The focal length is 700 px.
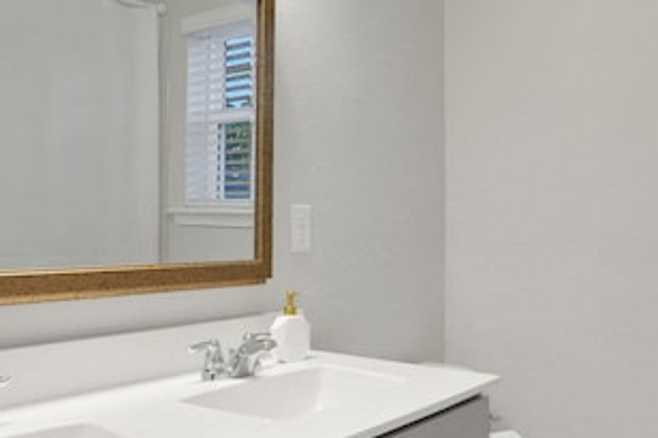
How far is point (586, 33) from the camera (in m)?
2.11

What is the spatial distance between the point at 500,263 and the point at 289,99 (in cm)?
93

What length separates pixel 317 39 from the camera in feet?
6.22

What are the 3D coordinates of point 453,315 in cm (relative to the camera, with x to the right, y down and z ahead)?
(43, 33, 238)

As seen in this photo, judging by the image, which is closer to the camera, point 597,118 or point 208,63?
point 208,63

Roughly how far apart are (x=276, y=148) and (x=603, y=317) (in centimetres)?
110

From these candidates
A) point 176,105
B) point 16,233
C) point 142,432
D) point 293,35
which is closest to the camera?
point 142,432

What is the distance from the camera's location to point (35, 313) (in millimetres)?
1260

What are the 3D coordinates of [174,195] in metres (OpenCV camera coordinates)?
(-0.34, -0.05, 1.53)

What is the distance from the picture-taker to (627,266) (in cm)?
204

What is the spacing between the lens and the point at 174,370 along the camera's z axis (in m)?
1.46

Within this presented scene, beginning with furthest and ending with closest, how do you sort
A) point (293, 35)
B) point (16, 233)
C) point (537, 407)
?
point (537, 407)
point (293, 35)
point (16, 233)

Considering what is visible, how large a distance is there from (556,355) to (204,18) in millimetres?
1442

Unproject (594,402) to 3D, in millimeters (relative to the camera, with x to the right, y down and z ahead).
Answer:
(798, 553, 2089)

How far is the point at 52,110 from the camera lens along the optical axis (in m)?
1.31

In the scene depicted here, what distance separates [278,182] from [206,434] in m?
0.85

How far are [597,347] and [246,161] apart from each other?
120cm

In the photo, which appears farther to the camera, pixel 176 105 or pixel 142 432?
pixel 176 105

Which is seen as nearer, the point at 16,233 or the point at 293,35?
the point at 16,233

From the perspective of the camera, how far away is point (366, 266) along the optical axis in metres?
2.05

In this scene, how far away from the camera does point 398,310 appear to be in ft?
7.14

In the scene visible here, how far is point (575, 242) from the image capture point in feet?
7.00

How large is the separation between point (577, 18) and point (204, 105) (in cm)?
122
